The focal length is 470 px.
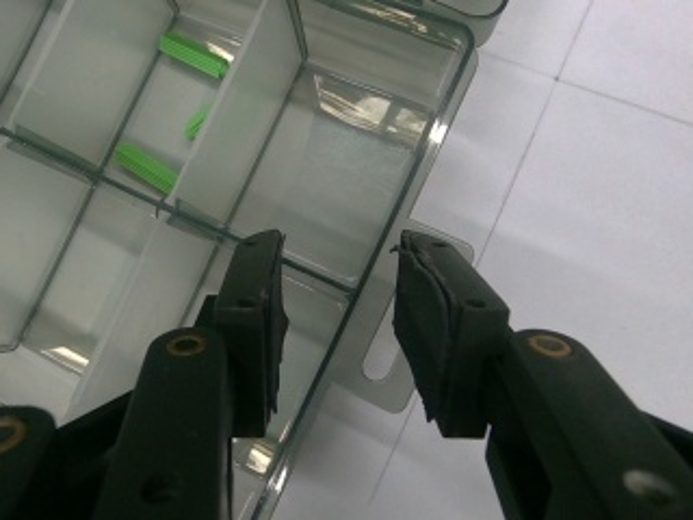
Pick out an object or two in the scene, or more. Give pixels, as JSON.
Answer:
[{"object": "box", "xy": [354, 315]}]

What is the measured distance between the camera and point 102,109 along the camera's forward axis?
0.139m

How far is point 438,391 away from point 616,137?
0.358 feet

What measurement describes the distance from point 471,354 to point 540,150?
0.094 m

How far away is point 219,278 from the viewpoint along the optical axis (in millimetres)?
145

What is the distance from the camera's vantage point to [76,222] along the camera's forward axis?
0.148 metres

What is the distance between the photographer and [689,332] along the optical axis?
140mm

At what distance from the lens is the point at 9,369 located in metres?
0.146

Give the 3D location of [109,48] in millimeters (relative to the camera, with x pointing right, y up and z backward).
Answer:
(-70, 62, -132)

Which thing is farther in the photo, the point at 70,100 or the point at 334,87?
the point at 334,87

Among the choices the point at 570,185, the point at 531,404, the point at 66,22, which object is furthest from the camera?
the point at 570,185

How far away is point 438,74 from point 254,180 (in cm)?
6.6

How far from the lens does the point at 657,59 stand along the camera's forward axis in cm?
14.7

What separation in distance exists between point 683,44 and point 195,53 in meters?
0.146

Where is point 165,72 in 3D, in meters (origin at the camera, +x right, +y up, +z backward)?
(-0.061, 0.063, -0.152)

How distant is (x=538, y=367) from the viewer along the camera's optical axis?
67 mm

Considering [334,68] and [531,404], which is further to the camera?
[334,68]

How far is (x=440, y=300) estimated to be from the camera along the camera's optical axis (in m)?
0.078
